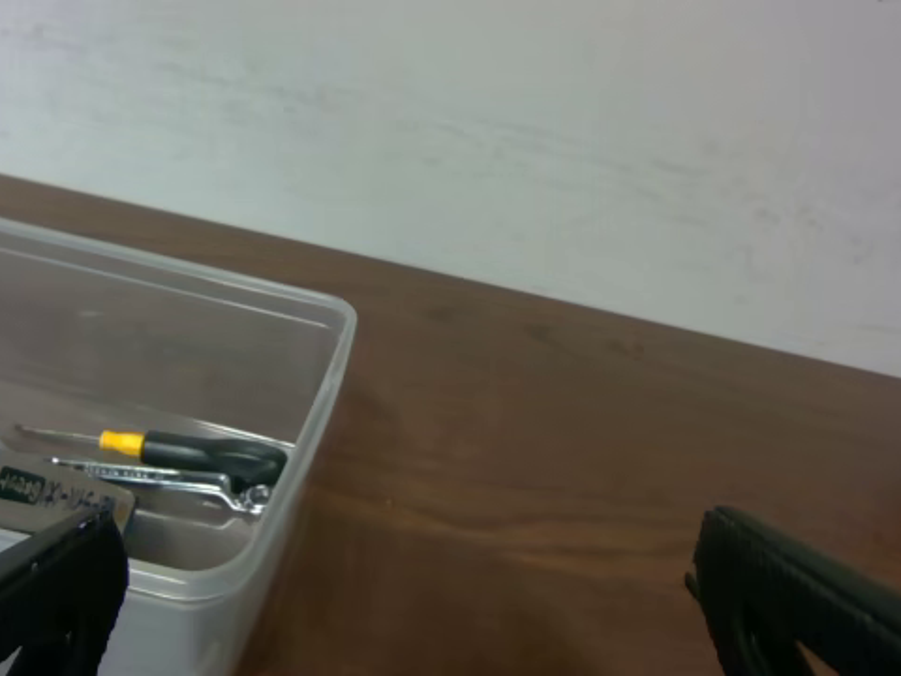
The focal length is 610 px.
The screwdriver located at 250,460: still ahead of the fingertips after they advance 30cm in the direction they face? Write 1 for yes and 0 for no.
Answer: 0
How far do the fingertips need to slide left or right to match up with the screwdriver located at 250,460?
Answer: 8.0cm to the left
Please report the distance between the lens and the container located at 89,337.
Answer: around 34.7cm
